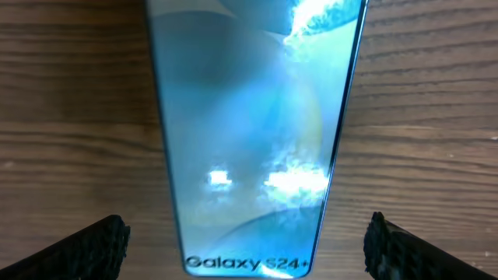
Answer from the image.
fingertip distance (the phone at <254, 57>) = 6.4 centimetres
